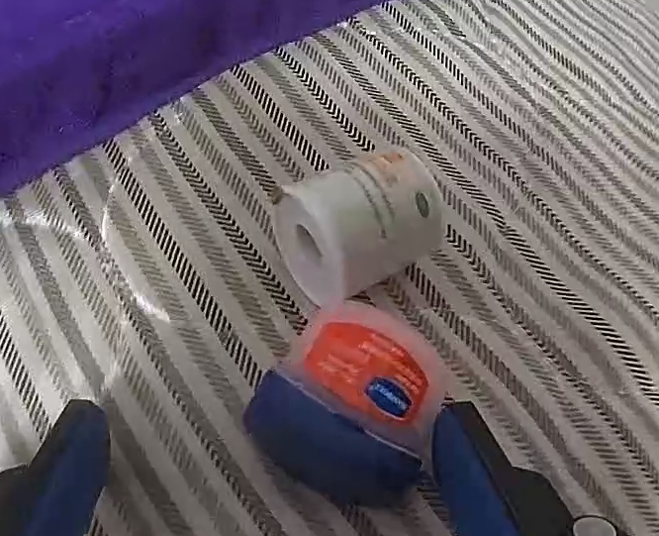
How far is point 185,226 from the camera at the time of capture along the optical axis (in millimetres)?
153

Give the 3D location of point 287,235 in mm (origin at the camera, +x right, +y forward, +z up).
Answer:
(-10, 138, 7)

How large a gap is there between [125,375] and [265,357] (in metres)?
0.033

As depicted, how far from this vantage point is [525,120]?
0.622 feet

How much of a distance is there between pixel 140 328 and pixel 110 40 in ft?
0.239

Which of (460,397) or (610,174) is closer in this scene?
(460,397)

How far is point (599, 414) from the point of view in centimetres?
14.0

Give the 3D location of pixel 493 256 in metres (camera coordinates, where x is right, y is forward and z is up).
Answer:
(0.044, 0.159, 0.003)

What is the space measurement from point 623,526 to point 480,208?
0.094 m

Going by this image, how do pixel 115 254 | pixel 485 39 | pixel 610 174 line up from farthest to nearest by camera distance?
pixel 485 39 > pixel 610 174 > pixel 115 254

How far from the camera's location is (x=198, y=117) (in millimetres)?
171

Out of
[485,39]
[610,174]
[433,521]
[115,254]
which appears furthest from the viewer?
[485,39]

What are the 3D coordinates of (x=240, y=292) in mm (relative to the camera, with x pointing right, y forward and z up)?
(-21, 145, -6)

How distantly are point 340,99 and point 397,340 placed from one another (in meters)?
0.089

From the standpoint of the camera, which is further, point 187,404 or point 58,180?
point 58,180

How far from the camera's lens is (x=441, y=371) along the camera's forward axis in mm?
127

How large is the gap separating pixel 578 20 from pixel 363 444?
0.204 m

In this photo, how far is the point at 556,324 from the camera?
0.151m

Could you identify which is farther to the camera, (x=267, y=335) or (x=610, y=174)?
(x=610, y=174)

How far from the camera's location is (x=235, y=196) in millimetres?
159

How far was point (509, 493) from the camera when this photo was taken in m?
0.086

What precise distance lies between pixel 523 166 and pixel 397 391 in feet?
0.309

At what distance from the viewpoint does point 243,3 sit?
16.1 cm
